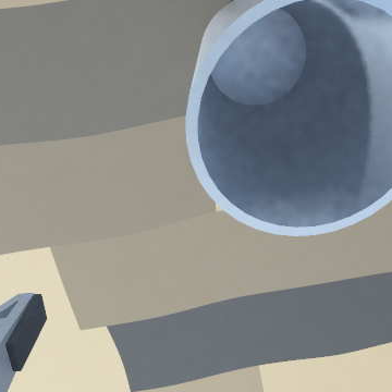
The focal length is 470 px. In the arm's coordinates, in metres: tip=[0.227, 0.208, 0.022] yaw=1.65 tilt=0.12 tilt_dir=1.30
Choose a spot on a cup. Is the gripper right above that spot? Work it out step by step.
Cup: at (311, 110)
Going straight down, the gripper lands at: (241, 193)
Error right in the image ≈ 0.035 m
Error up in the image ≈ 0.007 m
Image right, in the arm's axes = (cos(yaw), sin(yaw)) = (cos(1.65), sin(1.65)) = (-0.079, 0.997)
Image up, in the arm's axes = (-sin(yaw), cos(yaw)) = (-0.997, -0.079)
Move = error right * image right + error up * image up = 0.035 * (-0.079, 0.997) + 0.007 * (-0.997, -0.079) = (-0.010, 0.034) m
New position = tip + move = (0.227, 0.208) + (-0.010, 0.034) = (0.217, 0.242) m
Length of the move = sqrt((-0.010)^2 + 0.034^2) = 0.035 m
Lined up (within 0.02 m)? 0.035 >= 0.02, so no
